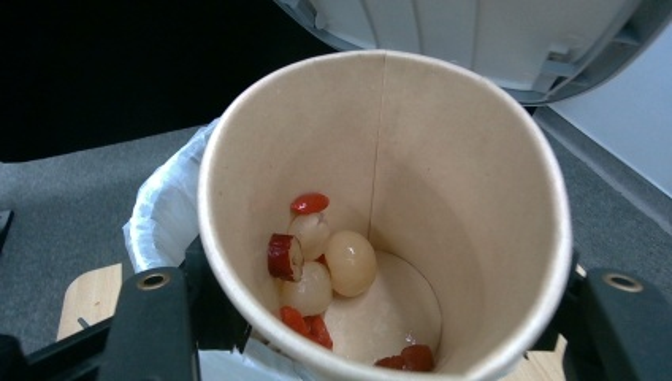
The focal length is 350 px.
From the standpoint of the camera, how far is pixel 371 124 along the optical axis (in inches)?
5.15

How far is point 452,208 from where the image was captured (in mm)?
127

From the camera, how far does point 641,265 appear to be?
3.663ft

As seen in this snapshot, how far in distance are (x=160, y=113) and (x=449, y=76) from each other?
3.630 feet

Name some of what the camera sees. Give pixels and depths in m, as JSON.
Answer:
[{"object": "cup", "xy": [477, 197], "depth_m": 0.106}]

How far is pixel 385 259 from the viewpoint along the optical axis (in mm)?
175

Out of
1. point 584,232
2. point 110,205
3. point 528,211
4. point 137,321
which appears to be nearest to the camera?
point 137,321

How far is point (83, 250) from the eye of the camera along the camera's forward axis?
1178 mm

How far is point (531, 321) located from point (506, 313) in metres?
0.01

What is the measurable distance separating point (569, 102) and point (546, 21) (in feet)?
5.42

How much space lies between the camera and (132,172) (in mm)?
1431

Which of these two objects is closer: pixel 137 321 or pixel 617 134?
pixel 137 321

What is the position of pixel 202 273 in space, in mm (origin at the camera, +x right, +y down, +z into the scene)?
(-29, 18, 74)

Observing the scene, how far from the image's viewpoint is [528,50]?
0.16 m

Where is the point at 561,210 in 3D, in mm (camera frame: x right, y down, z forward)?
(47, 4, 71)

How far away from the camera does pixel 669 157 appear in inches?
46.71

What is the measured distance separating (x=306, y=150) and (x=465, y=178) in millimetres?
56

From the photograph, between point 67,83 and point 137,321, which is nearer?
point 137,321
